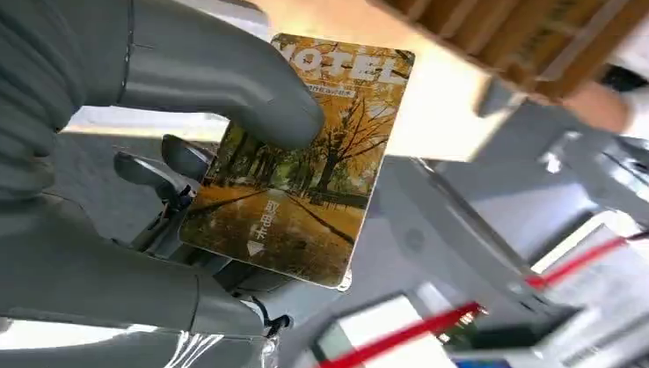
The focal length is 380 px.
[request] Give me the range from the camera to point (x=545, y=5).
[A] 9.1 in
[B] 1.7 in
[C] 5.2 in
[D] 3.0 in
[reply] A
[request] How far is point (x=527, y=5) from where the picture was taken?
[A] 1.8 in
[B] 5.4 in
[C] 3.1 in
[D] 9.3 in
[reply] D
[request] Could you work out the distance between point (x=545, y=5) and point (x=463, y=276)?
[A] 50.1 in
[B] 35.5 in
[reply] A
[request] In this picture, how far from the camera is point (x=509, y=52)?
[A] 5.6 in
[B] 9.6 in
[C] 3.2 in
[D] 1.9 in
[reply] B
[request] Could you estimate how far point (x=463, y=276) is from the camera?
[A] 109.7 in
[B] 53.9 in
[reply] B
